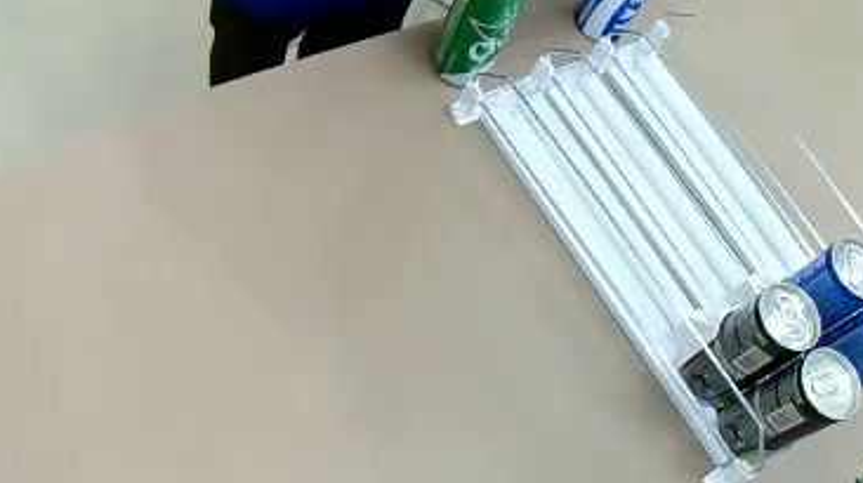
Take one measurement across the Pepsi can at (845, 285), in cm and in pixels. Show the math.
Real size ≈ 5.0 cm
Endpoints: (824, 253), (862, 310)
Size in pixels = √((862 − 824)² + (310 − 253)²) = 69 px
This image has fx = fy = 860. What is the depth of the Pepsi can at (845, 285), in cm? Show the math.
Depth = focal length × real size / size in pixels = 860 × 5.0 / 69 = 62.3 cm
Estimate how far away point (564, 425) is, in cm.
61.3
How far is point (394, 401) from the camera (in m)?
0.57
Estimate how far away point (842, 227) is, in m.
0.82
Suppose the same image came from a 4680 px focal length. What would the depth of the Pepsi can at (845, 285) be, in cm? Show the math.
Depth = focal length × real size / size in pixels = 4680 × 5.0 / 69 = 339.1 cm
